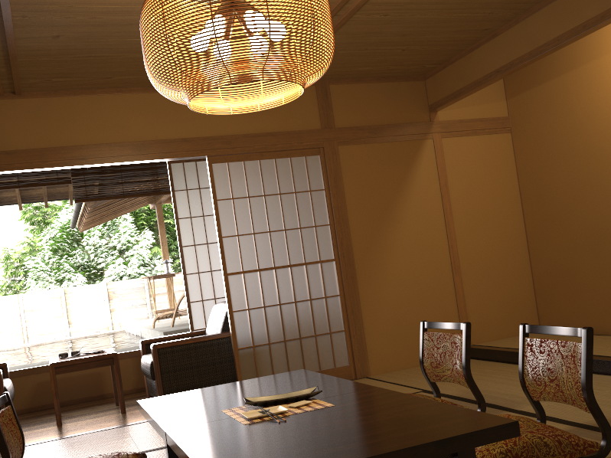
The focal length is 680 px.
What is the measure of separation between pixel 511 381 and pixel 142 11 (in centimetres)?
337

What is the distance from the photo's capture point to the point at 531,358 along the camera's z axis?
3.16 metres

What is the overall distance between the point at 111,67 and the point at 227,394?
8.07 ft

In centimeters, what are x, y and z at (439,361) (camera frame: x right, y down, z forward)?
(77, 76, 389)

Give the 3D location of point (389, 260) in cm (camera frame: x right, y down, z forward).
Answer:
(71, 27, 578)

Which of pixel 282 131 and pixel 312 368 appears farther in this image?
pixel 312 368

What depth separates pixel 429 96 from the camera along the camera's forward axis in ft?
19.9

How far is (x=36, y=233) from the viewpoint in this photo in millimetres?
22025

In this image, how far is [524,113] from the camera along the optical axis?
618 centimetres

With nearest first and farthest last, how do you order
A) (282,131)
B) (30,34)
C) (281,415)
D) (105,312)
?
(281,415) → (30,34) → (282,131) → (105,312)

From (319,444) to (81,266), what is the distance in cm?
1533

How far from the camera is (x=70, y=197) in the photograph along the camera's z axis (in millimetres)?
7960

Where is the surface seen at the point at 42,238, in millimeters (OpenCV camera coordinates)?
(-6762, 244, 17235)

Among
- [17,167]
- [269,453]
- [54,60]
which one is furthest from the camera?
[17,167]

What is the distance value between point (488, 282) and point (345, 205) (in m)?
1.53

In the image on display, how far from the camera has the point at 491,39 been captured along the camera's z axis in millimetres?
5199

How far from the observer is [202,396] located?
3.53 meters

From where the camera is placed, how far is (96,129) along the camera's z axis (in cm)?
504

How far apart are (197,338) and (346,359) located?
4.00 metres

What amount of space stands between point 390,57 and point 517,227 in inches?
79.7

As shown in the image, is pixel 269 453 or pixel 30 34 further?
pixel 30 34

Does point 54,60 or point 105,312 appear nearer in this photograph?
point 54,60

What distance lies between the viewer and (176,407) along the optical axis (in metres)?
3.28
